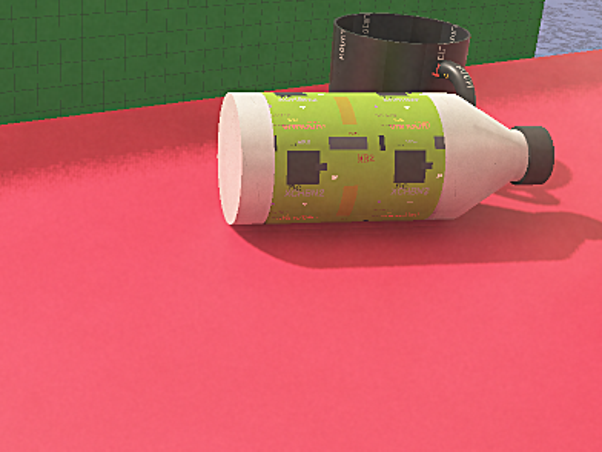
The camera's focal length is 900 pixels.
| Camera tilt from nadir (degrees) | 65 |
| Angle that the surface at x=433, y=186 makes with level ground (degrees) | 84 |
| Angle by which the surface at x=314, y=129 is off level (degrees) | 45 |
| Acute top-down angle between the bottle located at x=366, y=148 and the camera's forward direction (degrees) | 74 |
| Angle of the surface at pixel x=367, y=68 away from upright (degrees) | 1 |
